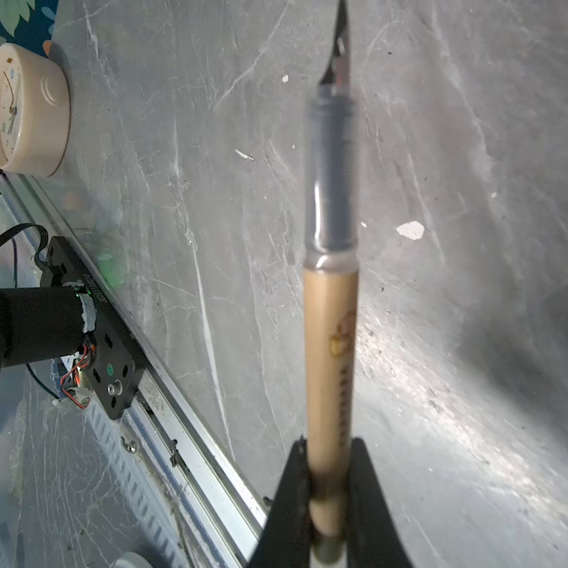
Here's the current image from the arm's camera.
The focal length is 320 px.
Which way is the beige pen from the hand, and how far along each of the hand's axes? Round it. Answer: Right by 0 cm, up by 2 cm, back by 1 cm
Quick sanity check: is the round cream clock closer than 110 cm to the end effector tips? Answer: Yes
